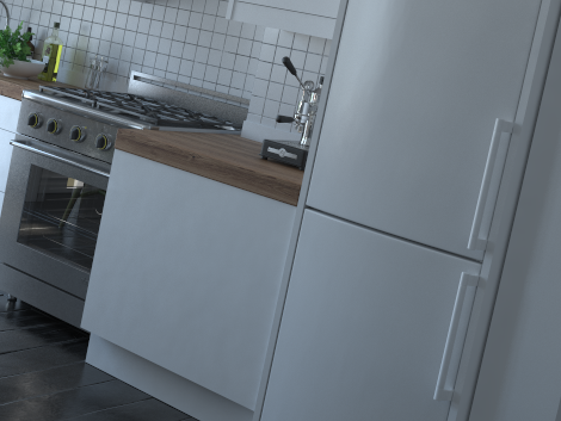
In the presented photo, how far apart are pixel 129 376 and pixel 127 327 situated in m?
0.20

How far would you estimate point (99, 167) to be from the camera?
156 inches

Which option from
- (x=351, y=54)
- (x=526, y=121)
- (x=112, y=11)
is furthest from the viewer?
(x=112, y=11)

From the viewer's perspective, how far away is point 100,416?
3.42m

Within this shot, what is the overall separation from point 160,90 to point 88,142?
0.71 metres

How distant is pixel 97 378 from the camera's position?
3.75 m

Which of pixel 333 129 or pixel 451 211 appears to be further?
pixel 333 129

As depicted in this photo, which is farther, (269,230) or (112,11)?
(112,11)

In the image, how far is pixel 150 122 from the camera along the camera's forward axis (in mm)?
4060

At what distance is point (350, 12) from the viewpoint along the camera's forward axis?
10.3 ft

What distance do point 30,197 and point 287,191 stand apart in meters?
1.36

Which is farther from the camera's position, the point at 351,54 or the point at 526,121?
the point at 351,54

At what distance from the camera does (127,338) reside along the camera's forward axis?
145 inches

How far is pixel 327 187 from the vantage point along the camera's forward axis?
321cm

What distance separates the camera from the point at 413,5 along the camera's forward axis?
302 cm

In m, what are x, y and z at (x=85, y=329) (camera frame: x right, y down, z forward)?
(-0.75, 0.46, 4.03)

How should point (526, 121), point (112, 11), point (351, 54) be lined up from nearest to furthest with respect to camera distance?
point (526, 121)
point (351, 54)
point (112, 11)

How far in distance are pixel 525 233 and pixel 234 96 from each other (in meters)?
1.76

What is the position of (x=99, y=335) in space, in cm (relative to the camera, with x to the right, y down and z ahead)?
(-64, 44, 375)

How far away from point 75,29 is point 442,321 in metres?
2.63

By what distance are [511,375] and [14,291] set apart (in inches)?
82.5

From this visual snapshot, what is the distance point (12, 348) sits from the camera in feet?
12.6

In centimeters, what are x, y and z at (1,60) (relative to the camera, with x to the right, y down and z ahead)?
(-126, -68, 463)
